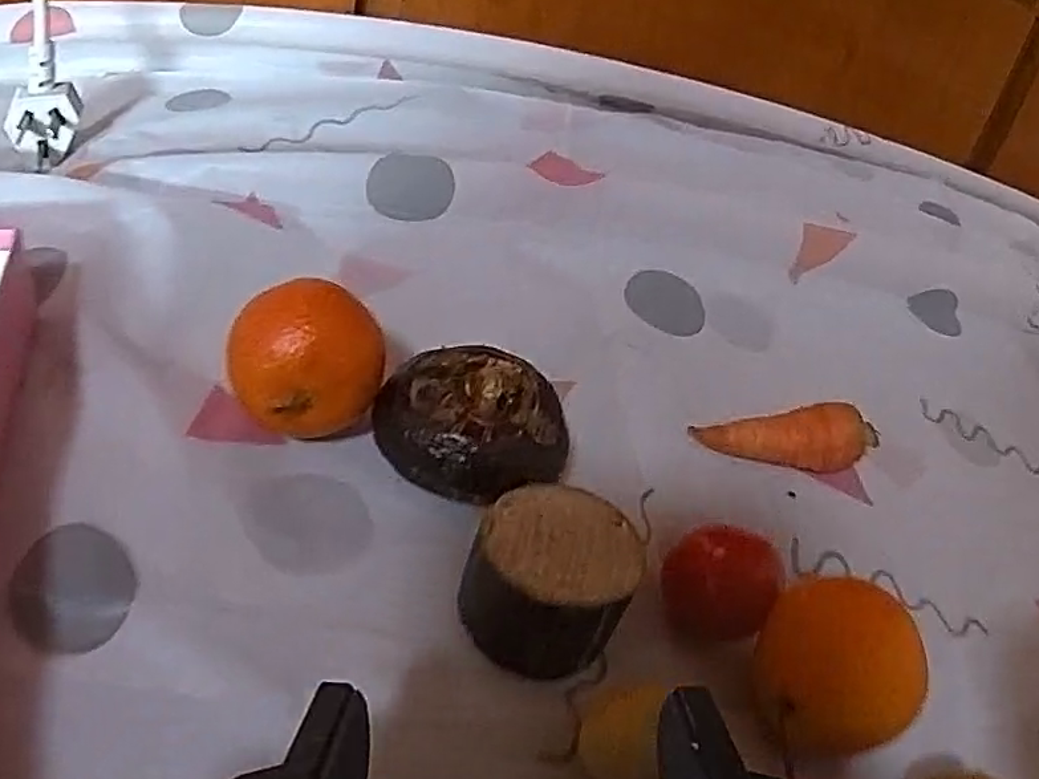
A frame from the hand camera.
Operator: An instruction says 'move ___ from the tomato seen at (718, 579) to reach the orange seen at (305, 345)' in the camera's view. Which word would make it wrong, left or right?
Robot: right
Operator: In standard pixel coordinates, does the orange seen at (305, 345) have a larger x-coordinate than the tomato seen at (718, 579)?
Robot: no
